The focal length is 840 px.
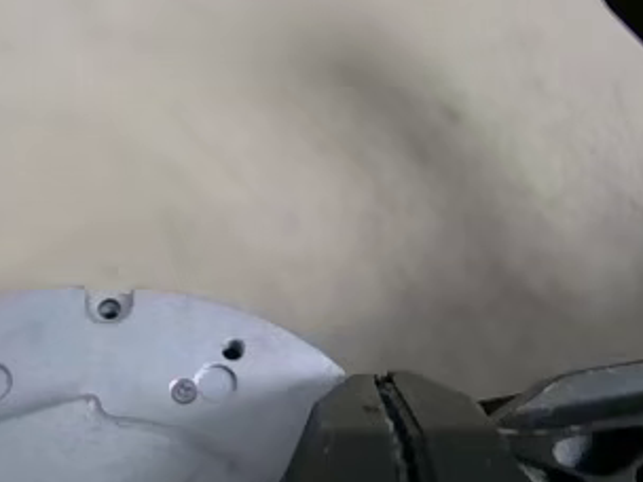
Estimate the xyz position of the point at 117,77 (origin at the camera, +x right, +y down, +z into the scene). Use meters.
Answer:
(-0.043, -0.034, 0.178)

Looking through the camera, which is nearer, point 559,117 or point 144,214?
point 144,214

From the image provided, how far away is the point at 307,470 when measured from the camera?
74mm

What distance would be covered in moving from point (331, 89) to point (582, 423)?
12.4cm

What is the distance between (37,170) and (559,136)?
13.7 centimetres

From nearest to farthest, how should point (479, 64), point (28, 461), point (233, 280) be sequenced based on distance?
point (28, 461), point (233, 280), point (479, 64)

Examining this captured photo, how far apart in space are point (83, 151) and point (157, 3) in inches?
1.86

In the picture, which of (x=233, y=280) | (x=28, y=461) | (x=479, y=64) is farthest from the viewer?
(x=479, y=64)

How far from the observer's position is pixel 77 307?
9.8 centimetres

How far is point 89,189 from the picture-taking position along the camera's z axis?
0.525 ft

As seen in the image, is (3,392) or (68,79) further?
(68,79)

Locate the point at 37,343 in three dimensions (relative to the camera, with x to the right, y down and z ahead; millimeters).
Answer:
(-33, 12, 94)

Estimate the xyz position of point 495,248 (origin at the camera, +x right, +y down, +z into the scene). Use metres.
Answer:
(0.040, 0.002, 0.197)

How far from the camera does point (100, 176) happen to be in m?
0.163

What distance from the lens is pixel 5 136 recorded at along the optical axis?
0.159 meters

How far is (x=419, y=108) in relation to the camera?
21.1cm

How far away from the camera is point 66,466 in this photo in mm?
90

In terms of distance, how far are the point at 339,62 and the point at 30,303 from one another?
128 mm

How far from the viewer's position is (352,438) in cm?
7.7

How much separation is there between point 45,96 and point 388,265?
78 mm

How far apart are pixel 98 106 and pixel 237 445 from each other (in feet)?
0.324

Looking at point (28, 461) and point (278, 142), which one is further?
point (278, 142)

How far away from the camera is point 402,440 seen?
7.7 cm
